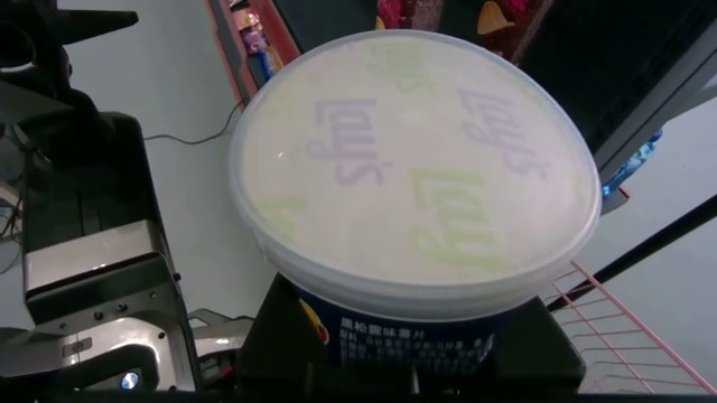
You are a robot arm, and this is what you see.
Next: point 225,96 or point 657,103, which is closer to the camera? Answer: Point 657,103 sits closer.
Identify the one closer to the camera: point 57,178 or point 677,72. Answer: point 677,72
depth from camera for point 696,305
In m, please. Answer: It's 1.32 meters away.
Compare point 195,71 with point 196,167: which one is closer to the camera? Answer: Point 196,167, by the look of it.
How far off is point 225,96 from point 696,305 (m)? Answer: approx 2.03 meters
